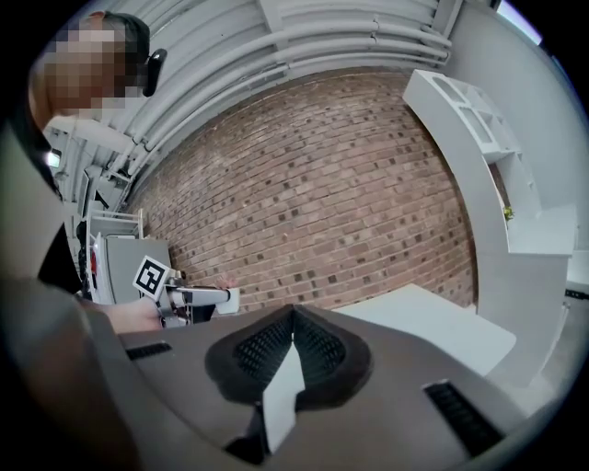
What depth does the camera see the point at <269, 281> at?
30.6 in.
Please give distance of the point at <308, 151> from the point at <321, 302>.
34.9 in.
Give the depth of the pot at pixel <232, 300> relative to the camera.
9.3 in.
Which is nearer to us in this shot, the point at <321, 302> or the point at <206, 258>?
The point at <321, 302>.
What distance separates the point at <291, 328> from the camera?
3.9 in.
Distance of the point at <308, 151> from the lens?
30.1 in.
Is the point at <288, 254> less than 50 in away from where the picture was taken?
Yes.
